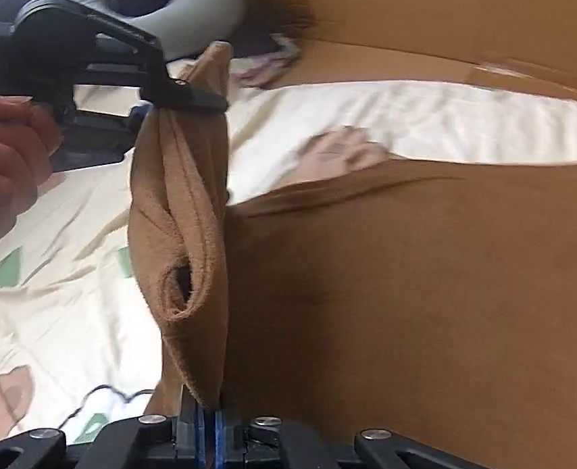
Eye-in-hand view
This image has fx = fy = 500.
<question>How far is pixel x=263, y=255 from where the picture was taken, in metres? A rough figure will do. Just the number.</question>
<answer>0.40</answer>
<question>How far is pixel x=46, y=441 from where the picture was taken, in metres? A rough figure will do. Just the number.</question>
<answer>0.07</answer>
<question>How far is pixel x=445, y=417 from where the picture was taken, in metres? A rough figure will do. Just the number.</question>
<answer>0.26</answer>
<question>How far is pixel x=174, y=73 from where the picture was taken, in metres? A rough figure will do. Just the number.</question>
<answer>0.66</answer>
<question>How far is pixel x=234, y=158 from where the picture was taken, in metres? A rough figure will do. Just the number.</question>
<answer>0.54</answer>
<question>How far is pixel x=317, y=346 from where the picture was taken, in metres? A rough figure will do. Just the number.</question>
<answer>0.32</answer>
